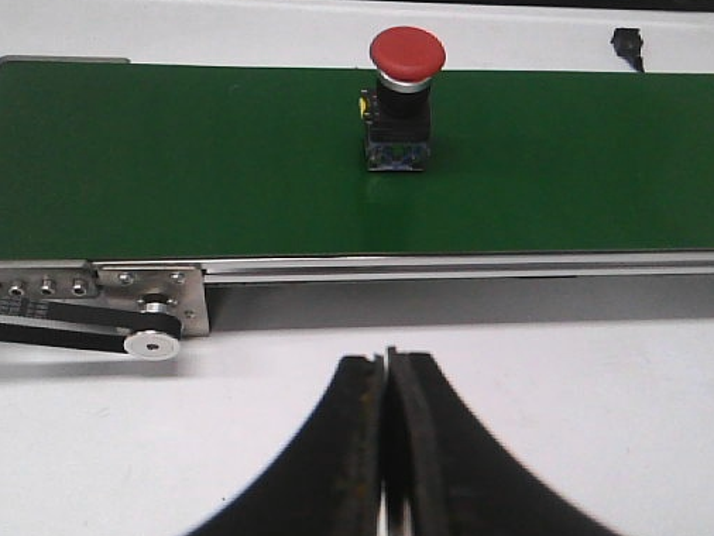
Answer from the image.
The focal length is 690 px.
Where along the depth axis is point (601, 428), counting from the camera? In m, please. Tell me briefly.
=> Roughly 0.384 meters from the viewpoint.
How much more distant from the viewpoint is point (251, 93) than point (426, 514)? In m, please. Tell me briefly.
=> Around 0.346 meters deeper.
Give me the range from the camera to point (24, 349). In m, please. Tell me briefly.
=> Around 0.390 meters.
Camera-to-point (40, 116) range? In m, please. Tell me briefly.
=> About 0.398 meters.
